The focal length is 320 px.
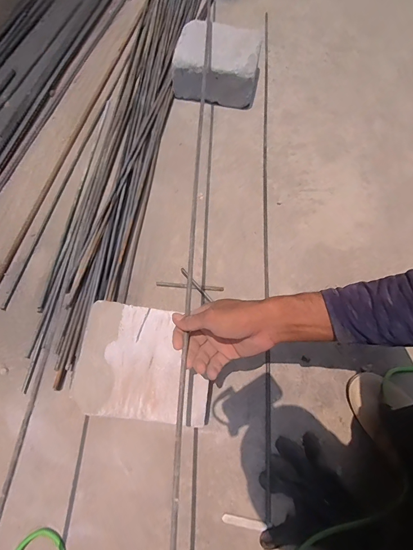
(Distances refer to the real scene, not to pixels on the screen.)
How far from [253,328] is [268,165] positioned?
0.508 m

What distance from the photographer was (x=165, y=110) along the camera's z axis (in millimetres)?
798

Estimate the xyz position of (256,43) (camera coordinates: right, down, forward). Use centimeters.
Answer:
(12.1, -56.3, 77.5)

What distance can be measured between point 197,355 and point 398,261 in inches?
19.23

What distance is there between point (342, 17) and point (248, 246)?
88.9 centimetres

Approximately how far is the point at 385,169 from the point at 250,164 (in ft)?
1.065

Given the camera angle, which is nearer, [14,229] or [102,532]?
[102,532]

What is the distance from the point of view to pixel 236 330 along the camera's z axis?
0.374 m

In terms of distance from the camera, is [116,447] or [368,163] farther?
[368,163]

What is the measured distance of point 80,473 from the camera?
0.510 m

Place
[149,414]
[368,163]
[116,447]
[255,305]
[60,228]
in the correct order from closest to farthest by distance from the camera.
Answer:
[255,305]
[149,414]
[116,447]
[60,228]
[368,163]

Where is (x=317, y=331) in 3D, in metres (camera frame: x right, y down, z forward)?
(0.127, 0.065, 0.366)

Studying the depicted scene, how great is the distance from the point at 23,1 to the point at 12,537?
4.496 ft

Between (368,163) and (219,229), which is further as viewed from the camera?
(368,163)

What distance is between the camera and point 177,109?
32.93 inches

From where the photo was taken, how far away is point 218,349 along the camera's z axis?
421mm

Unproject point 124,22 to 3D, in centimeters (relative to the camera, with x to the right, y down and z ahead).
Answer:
(-25.0, -77.1, 97.4)

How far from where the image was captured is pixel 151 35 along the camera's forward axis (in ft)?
3.050

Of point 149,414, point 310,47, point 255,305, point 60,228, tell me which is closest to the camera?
point 255,305

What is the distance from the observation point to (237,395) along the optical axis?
558 millimetres

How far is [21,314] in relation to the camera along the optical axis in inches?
23.99

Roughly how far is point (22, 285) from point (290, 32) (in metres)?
1.037

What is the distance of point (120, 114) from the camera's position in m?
0.805
